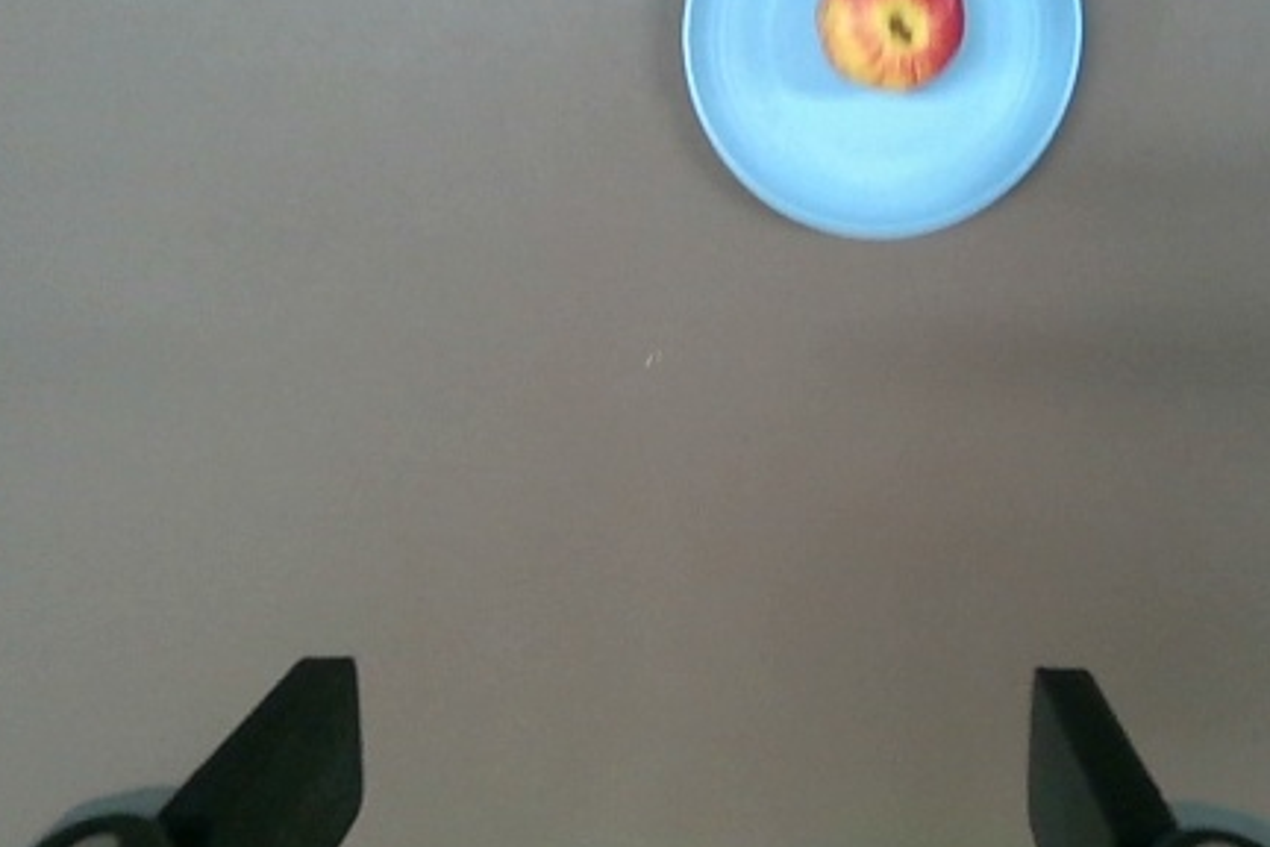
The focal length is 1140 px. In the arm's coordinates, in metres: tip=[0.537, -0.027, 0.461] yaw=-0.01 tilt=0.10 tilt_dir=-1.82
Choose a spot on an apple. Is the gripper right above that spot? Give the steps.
Apple: at (892, 19)
Spot straight below the gripper: (770, 258)
Gap right in the image ~ 0.060 m
Gap up in the image ~ 0.122 m
Image right, in the arm's axes = (cos(yaw), sin(yaw)) = (cos(-0.01), sin(-0.01)) = (1.000, -0.010)
Image up, in the arm's axes = (-sin(yaw), cos(yaw)) = (0.010, 1.000)
Move = gap right * image right + gap up * image up = 0.060 * (1.000, -0.010) + 0.122 * (0.010, 1.000) = (0.061, 0.121) m
Goal = tip + move = (0.537, -0.027) + (0.061, 0.121) = (0.598, 0.094) m
Length of the move = sqrt(0.061**2 + 0.121**2) = 0.136 m
Lined up (within 0.02 m)? 0.136 >= 0.02, so no
